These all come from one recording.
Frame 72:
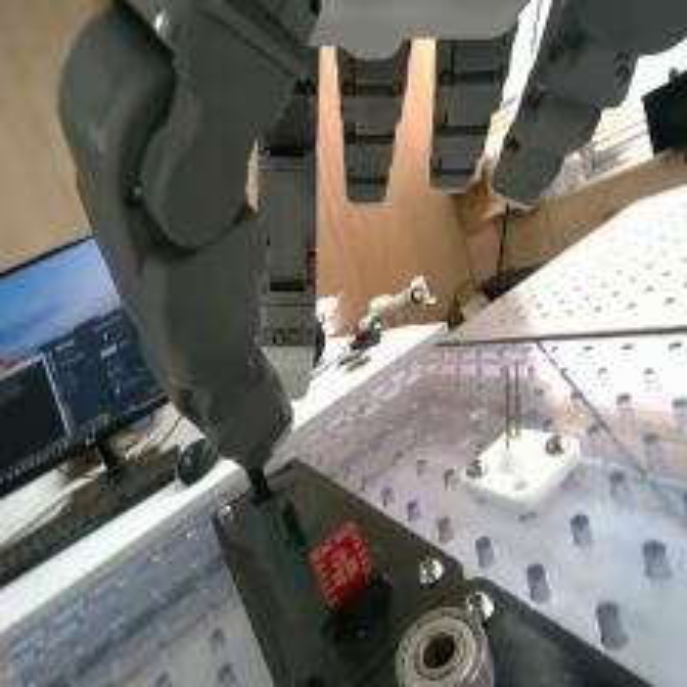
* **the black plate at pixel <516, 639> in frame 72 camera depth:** 0.117 m
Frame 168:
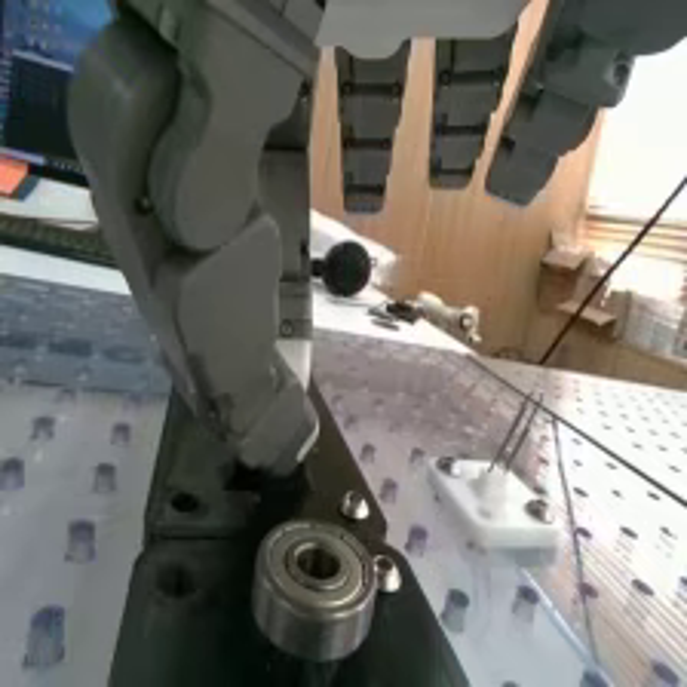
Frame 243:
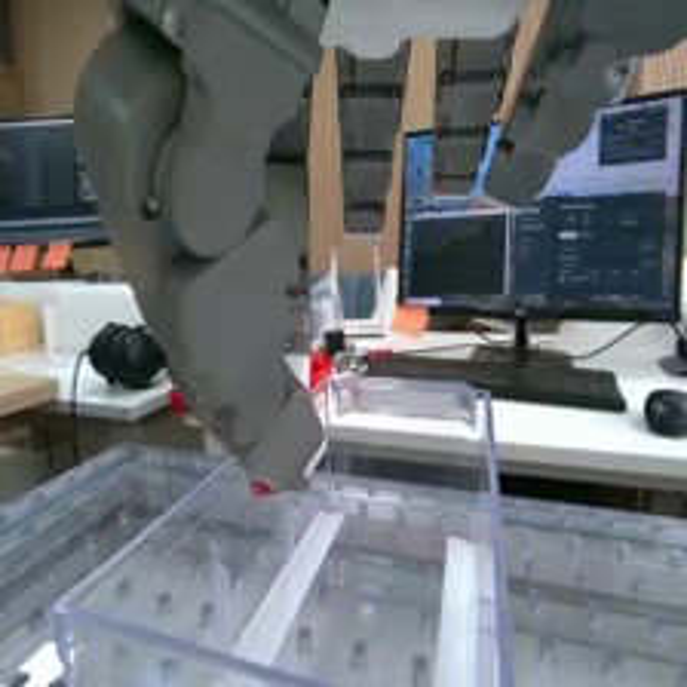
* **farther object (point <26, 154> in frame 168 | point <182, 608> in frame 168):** Point <26, 154> in frame 168
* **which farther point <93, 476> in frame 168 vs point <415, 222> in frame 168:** Point <415, 222> in frame 168
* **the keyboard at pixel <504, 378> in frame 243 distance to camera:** 0.758 m
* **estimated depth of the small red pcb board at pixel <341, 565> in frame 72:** 0.152 m
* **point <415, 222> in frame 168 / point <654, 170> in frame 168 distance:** 1.676 m
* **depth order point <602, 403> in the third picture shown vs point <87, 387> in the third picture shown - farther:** Point <87, 387> in the third picture shown
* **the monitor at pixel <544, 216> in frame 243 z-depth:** 0.863 m
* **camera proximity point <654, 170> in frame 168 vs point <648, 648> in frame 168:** Point <648, 648> in frame 168
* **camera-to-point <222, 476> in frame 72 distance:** 0.626 m
